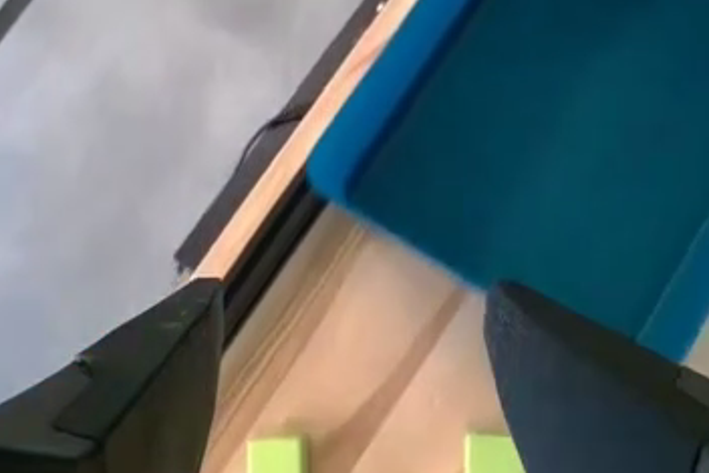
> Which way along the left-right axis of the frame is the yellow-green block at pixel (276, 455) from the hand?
left
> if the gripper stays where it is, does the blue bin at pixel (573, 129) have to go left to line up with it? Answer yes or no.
yes
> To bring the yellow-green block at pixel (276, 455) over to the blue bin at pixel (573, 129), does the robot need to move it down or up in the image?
up
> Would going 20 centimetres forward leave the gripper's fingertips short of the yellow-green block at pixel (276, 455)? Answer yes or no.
no
